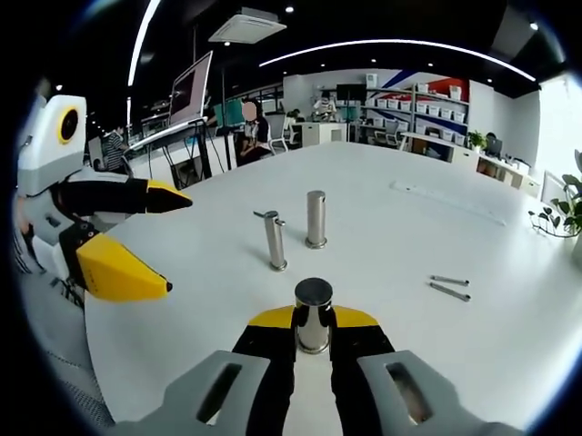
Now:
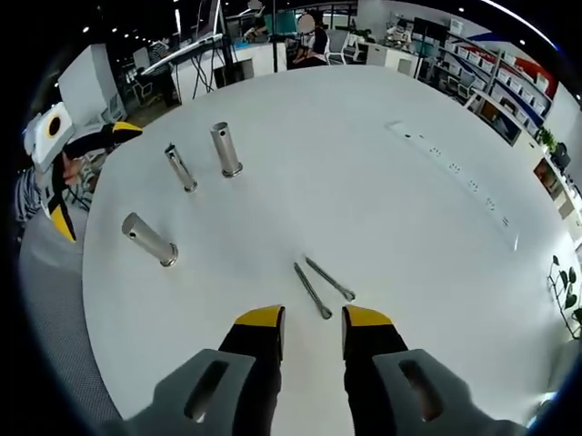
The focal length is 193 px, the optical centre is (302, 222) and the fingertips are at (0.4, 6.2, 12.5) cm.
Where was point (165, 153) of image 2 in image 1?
[266, 219]
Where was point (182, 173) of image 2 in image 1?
[277, 247]
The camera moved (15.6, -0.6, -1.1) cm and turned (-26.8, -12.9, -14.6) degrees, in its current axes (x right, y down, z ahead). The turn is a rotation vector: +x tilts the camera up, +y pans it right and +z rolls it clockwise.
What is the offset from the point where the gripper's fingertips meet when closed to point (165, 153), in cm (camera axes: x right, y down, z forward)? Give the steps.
In image 1: (266, 219)
Lens distortion: too large to triangulate
Estimated depth ≈ 15.2 cm
Right of the camera ≈ -14.0 cm
Down from the camera ≈ -7.1 cm
From the fingertips = (right, down, depth) − fingertips = (-14.0, -7.1, 15.2) − (0.4, 6.2, 12.5) = (-14.4, -13.3, 2.7) cm
Between the fingers? no
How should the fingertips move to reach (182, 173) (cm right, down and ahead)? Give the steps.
In image 1: (277, 247)
Lens distortion: too large to triangulate
Estimated depth ≈ 17.9 cm
Right of the camera ≈ -13.4 cm
Down from the camera ≈ -5.5 cm
From the fingertips = (right, down, depth) − fingertips = (-13.4, -5.5, 17.9) − (0.4, 6.2, 12.5) = (-13.8, -11.7, 5.4) cm
Between the fingers? no
